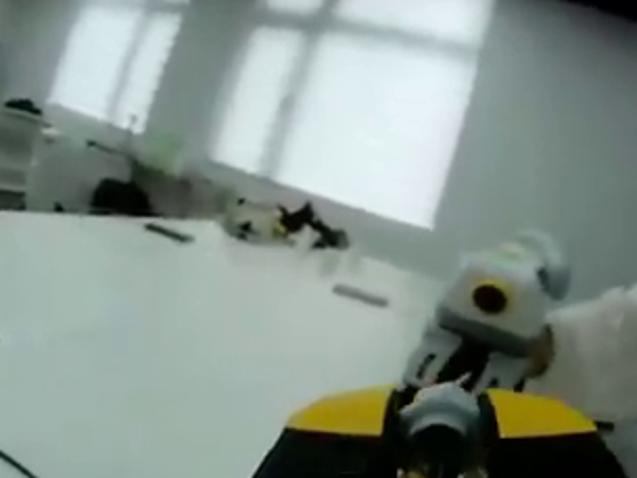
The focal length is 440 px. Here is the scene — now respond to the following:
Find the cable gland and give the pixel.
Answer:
(443, 416)

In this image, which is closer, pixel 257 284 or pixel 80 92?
pixel 257 284

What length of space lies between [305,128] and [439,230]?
1.040 metres

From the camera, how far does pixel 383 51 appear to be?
252.2 cm

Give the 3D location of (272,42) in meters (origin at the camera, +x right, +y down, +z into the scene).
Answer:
(-0.363, -1.293, 2.777)

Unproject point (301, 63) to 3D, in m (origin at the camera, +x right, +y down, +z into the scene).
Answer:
(-0.146, -1.115, 2.709)

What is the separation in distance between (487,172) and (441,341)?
226.0cm

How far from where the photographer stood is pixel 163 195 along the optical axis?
2.505 metres

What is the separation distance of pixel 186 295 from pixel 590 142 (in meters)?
2.241

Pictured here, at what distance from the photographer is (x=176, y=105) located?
10.033 ft

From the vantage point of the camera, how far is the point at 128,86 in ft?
10.626

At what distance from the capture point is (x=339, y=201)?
2670 mm

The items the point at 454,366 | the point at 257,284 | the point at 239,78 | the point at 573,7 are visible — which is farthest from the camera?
the point at 239,78

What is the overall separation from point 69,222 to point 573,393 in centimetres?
126.4

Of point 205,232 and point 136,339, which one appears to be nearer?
point 136,339

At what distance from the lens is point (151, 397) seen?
1.752 feet

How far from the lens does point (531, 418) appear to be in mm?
84

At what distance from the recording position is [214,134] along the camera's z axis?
2.947 m
